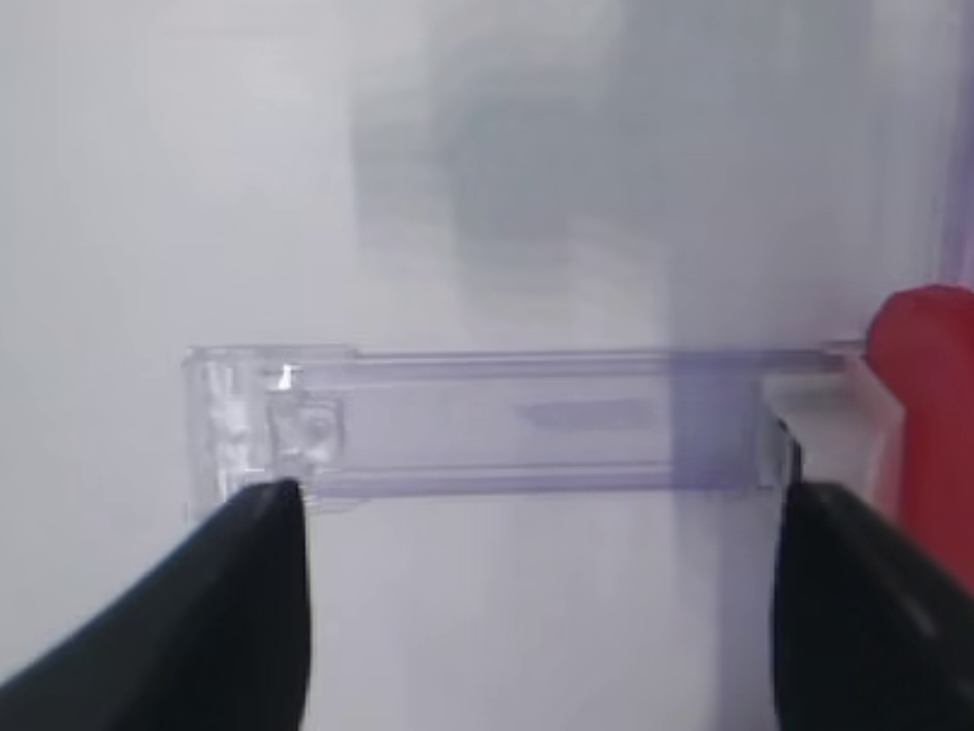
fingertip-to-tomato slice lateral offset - right by 73 mm
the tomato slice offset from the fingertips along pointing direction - 72 mm
